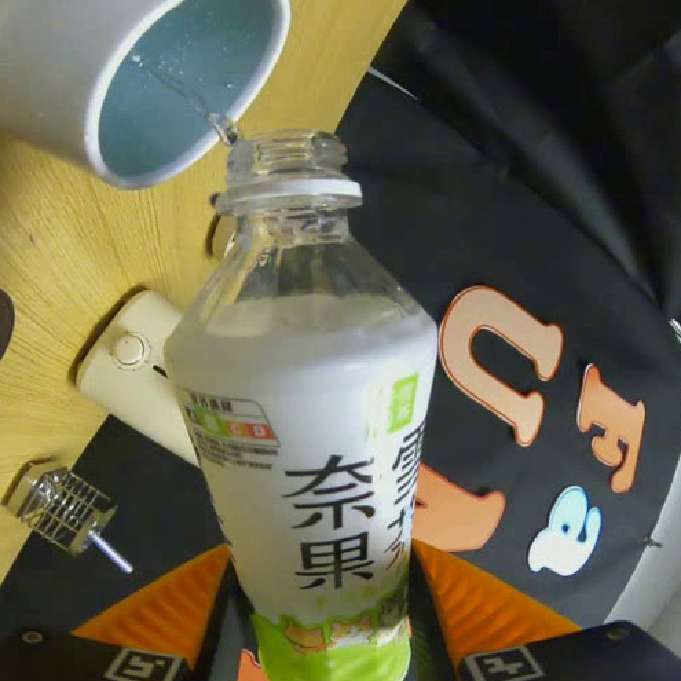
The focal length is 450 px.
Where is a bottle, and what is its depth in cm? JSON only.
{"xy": [317, 435], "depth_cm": 7.7}
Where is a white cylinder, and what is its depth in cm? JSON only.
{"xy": [134, 373], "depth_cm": 36.0}
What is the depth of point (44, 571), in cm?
49.4
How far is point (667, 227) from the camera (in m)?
0.871
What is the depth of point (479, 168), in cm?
94.0
